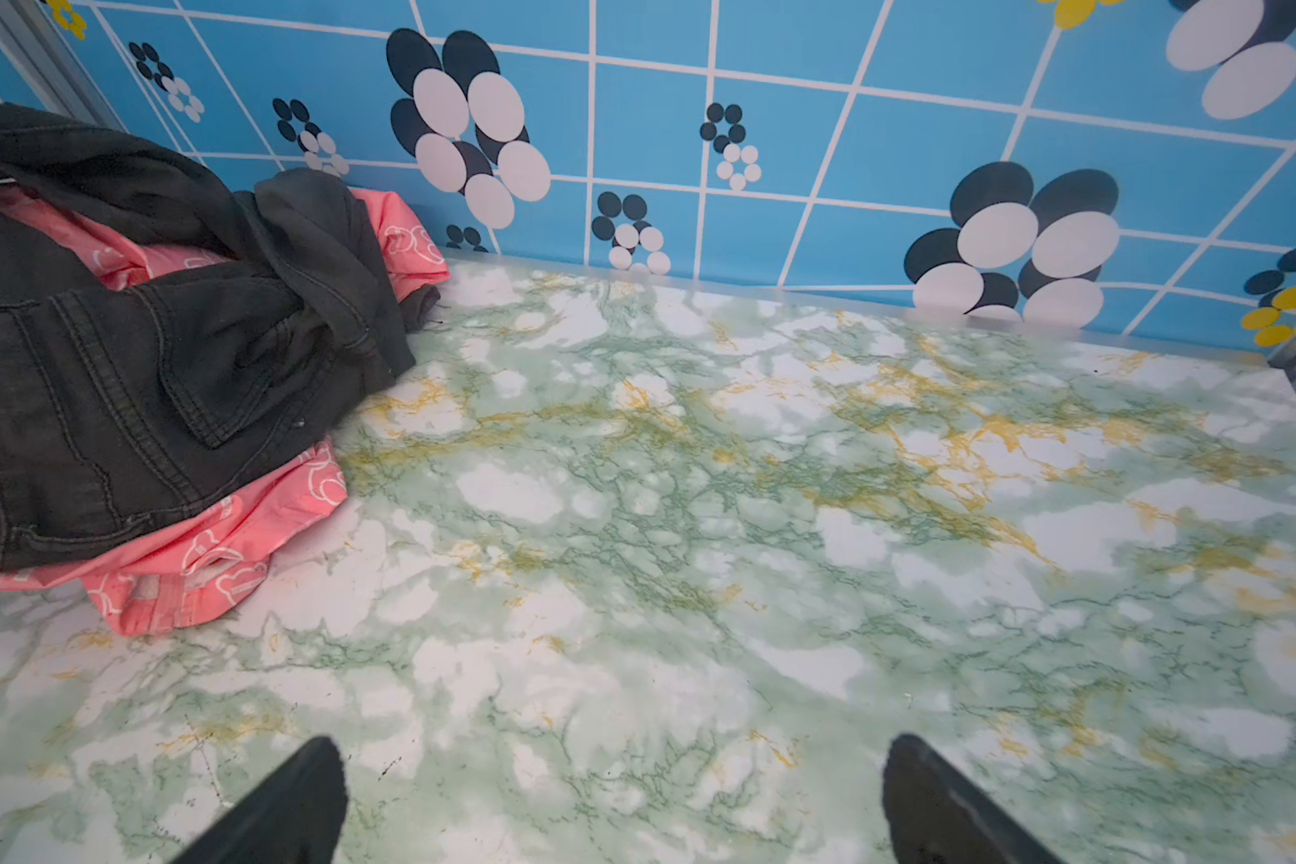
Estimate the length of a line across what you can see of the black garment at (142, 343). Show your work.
Physical size ≈ 29.8 cm
Edge pixels: (42, 112), (211, 503)
Size in the image = √((211 - 42)² + (503 - 112)²) = 426 px
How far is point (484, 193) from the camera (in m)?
0.581
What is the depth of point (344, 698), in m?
0.334
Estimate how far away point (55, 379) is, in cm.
32.5
